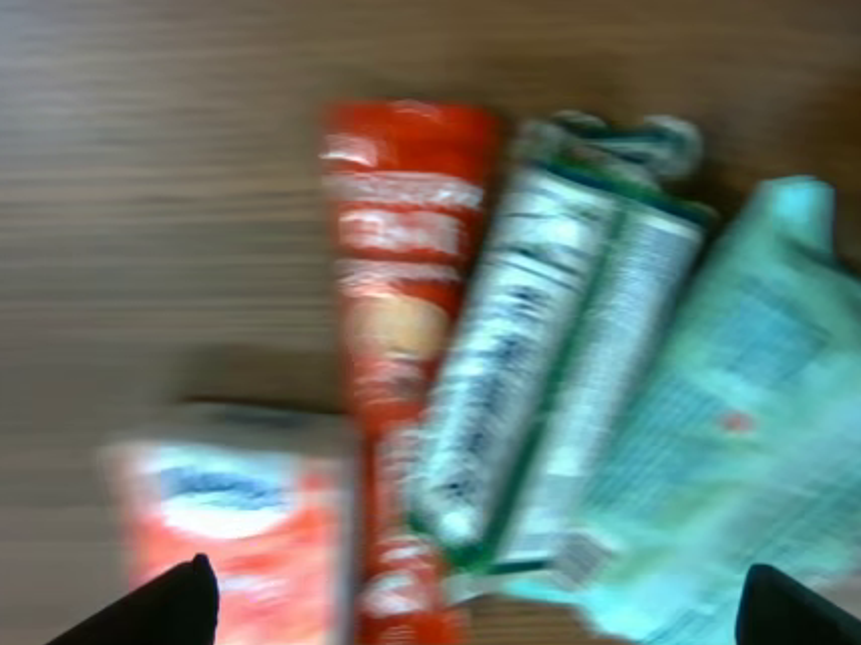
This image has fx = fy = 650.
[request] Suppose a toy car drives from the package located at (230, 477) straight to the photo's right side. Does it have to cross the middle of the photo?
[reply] Yes.
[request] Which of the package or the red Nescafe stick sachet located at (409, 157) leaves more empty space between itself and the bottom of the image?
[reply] The red Nescafe stick sachet.
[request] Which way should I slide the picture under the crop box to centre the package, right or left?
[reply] Right.
